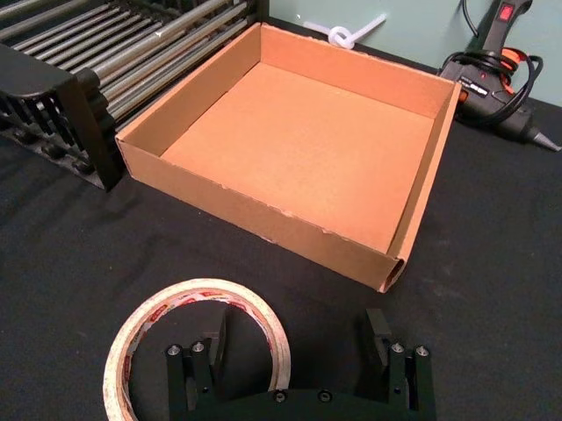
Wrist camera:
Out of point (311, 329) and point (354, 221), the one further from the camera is point (354, 221).
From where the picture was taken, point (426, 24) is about 0.357 m away.
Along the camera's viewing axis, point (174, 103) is 0.264 m out.
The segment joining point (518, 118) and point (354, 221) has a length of 0.183 m.
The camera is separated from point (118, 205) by 0.242 m.
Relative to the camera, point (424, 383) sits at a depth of 0.142 m.
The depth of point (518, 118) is 0.295 m.
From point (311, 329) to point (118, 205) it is 0.157 m.
